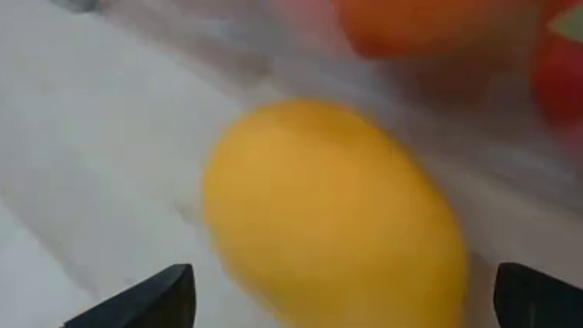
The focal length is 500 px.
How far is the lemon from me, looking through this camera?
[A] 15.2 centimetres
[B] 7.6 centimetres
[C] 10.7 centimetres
C
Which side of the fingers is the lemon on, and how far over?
Left by 0.3 centimetres.
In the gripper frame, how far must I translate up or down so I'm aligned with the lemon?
Up by 1.6 centimetres.
